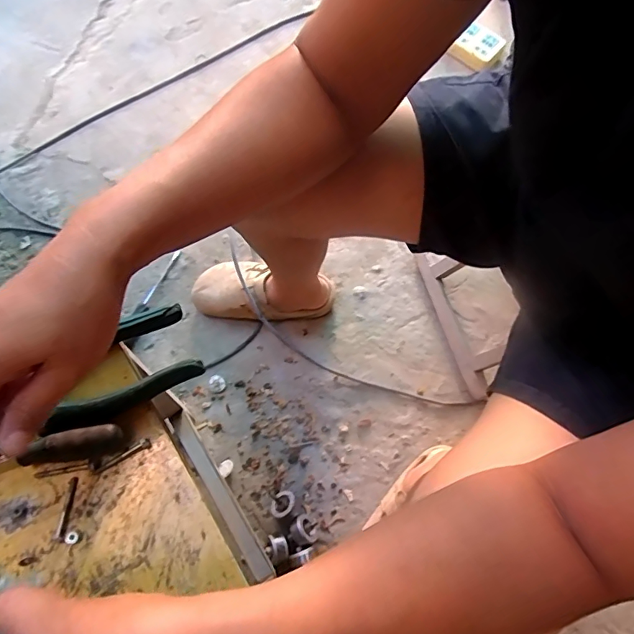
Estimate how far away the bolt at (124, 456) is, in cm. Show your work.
Edge pixels: (92, 471), (150, 441)
Actual size ≈ 4.8 cm
Apparent size = √((150 − 92)² + (471 − 441)²) = 65 px
Focal length ≈ 470 px
Depth = focal length × actual size ÷ apparent size = 470 × 4.8 ÷ 65 = 34.7 cm
